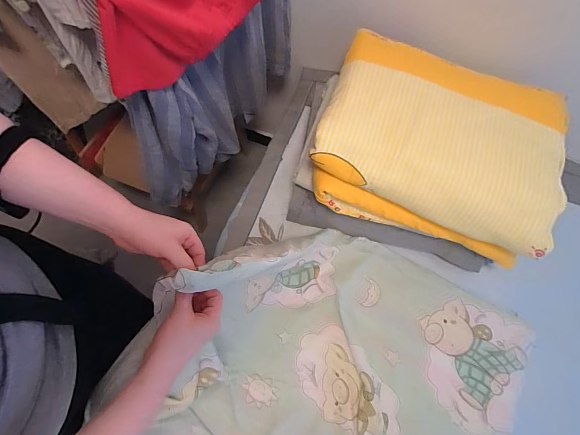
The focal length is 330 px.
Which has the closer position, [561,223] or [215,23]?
[215,23]

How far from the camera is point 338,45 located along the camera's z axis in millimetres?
1023

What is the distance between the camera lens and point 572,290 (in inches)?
33.43

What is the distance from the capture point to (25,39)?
0.804 m

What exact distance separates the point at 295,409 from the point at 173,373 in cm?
47.8

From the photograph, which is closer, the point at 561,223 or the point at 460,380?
the point at 460,380

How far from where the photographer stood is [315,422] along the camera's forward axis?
0.739 m

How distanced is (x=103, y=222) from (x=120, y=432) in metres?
0.229

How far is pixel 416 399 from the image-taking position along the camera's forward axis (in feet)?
2.503

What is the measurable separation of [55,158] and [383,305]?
2.425 ft

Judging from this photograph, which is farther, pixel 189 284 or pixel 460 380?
pixel 460 380

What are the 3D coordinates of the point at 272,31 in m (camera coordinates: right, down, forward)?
(-0.045, -0.459, 0.812)

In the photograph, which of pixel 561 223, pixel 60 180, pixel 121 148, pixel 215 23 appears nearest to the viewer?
pixel 60 180

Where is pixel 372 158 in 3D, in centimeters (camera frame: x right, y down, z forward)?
(16.6, -11.8, 65.9)

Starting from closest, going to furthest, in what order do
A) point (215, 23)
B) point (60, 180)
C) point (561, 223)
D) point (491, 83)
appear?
point (60, 180), point (215, 23), point (491, 83), point (561, 223)

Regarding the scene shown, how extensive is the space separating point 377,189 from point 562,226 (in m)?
0.636

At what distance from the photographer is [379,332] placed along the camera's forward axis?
0.802 metres

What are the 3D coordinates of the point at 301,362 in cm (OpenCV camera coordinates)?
(2.7, 34.8, 77.5)

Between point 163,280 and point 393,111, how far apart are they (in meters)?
0.552

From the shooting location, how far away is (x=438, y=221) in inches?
26.46

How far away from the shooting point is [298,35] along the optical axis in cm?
99.8

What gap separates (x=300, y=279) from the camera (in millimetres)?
822

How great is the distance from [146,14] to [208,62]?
7.77 inches
